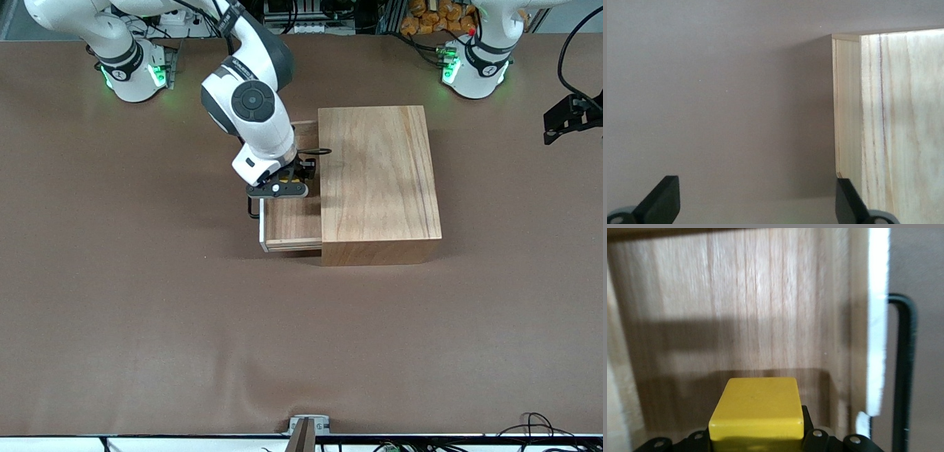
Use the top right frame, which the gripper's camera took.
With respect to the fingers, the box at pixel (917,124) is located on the right.
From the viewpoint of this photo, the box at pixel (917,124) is 16.5 inches away.
